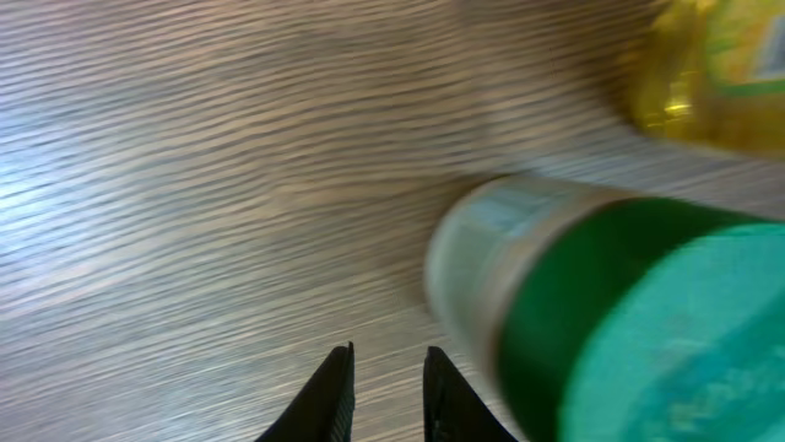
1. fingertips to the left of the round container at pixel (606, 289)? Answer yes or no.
Yes
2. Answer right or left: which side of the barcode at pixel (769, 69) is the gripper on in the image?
Left
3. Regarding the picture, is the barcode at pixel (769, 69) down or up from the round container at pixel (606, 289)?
Up
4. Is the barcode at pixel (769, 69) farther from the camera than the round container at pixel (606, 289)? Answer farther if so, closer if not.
Farther
